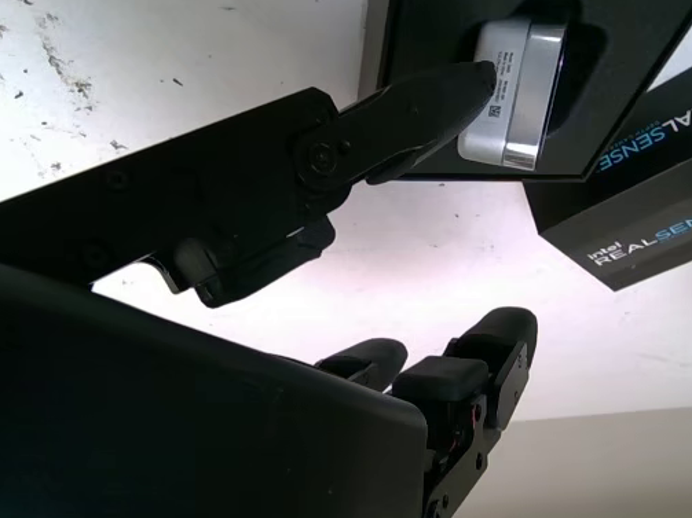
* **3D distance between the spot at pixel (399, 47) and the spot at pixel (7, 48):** 135 millimetres
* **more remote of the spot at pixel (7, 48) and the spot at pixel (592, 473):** the spot at pixel (592, 473)
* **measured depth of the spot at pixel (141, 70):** 199 millimetres
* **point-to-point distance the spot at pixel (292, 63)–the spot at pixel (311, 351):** 281 millimetres
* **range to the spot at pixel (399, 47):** 148 millimetres
